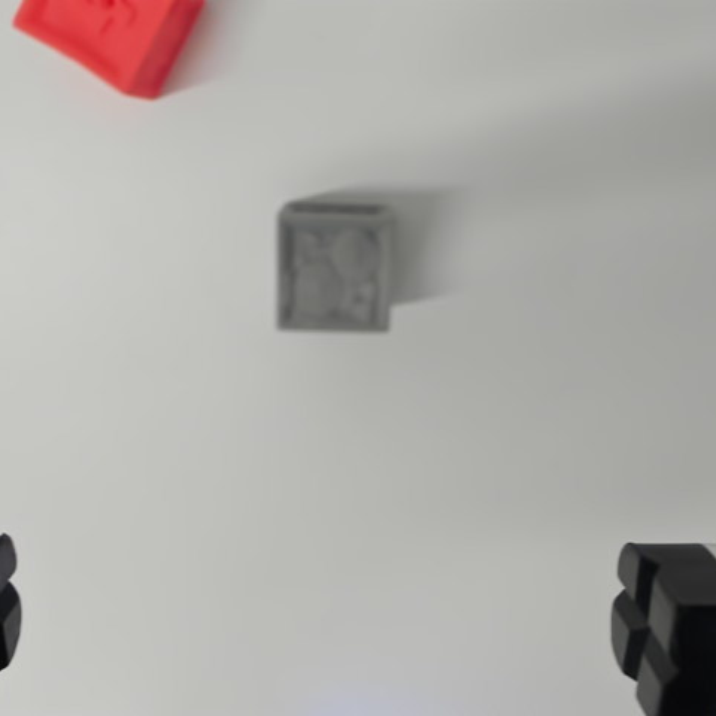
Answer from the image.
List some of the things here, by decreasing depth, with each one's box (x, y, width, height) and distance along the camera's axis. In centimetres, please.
- gray cube: [279, 200, 116, 131], 34.5 cm
- red plastic block: [15, 0, 189, 98], 32.0 cm

